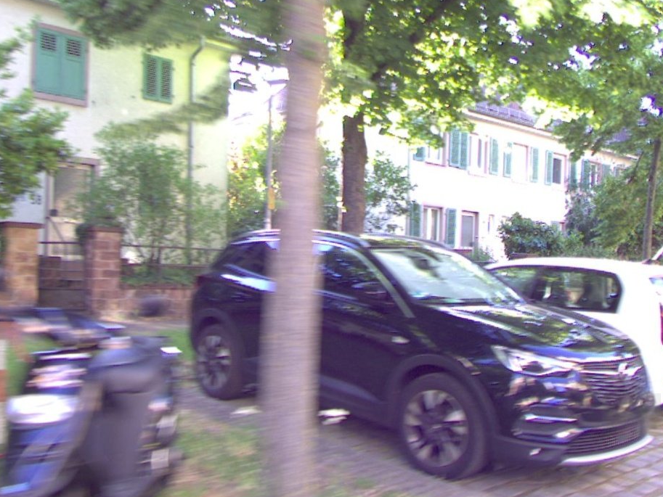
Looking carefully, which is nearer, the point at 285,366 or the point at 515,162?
the point at 285,366

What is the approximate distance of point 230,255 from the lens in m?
6.92

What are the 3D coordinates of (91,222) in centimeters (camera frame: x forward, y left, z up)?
(1247, 421, 44)

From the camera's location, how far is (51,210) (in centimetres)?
1576

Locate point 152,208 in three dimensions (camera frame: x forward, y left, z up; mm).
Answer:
(15145, 3804, 812)

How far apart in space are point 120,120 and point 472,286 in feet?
10.3

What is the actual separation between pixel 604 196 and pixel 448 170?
19.3 feet

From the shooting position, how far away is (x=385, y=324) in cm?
536

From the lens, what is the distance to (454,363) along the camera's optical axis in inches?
187

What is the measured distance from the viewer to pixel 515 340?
4632 mm

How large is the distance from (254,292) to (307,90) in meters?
3.72

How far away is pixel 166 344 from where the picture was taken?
388 centimetres

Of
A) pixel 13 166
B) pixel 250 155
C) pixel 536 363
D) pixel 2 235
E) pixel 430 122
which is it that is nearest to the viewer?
pixel 536 363

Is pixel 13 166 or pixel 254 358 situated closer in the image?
pixel 254 358

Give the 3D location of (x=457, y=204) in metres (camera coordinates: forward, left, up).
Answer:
(25.61, -4.39, 1.47)

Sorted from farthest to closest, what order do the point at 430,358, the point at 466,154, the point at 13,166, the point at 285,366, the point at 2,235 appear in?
the point at 466,154
the point at 2,235
the point at 13,166
the point at 285,366
the point at 430,358

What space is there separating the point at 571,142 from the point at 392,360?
15.8 metres

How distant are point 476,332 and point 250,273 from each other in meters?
2.65

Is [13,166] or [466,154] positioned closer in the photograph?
[13,166]

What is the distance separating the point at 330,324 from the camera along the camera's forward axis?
564 cm

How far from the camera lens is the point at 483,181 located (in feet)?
87.6

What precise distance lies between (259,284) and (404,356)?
176cm

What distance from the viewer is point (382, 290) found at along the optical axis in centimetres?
532
